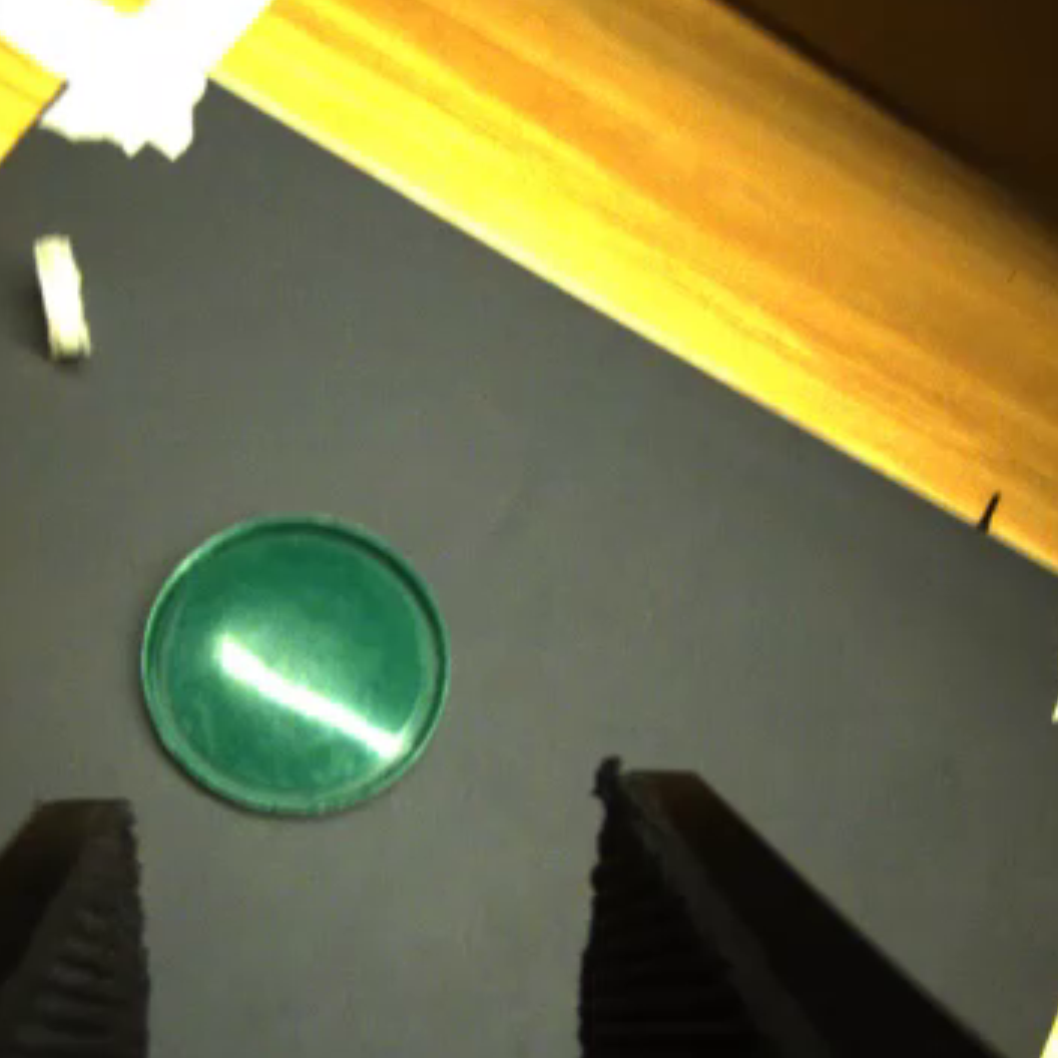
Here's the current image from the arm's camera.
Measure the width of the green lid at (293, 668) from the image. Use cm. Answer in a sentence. A gripper closing on the green lid at (293, 668) needs an opening of about 6.7 cm.
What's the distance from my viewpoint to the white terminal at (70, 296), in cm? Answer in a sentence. From the viewpoint of this photo, the white terminal at (70, 296) is 39.3 cm away.
